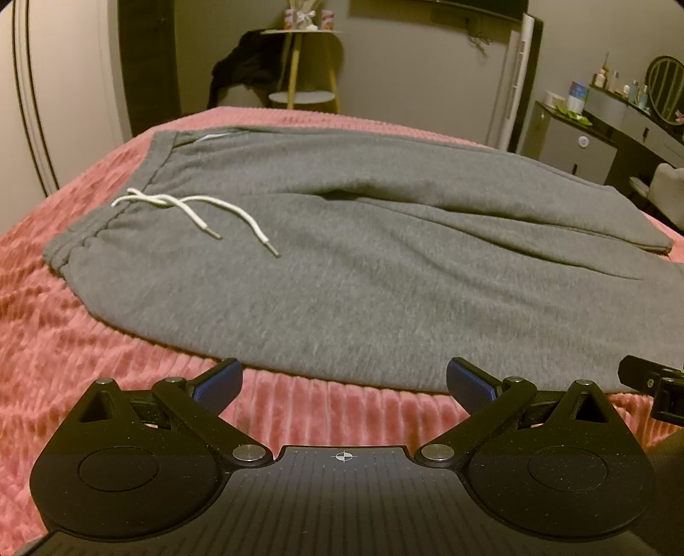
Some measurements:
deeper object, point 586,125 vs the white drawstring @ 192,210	point 586,125
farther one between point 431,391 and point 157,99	point 157,99
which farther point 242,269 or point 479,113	point 479,113
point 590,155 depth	1120 millimetres
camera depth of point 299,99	1621 millimetres
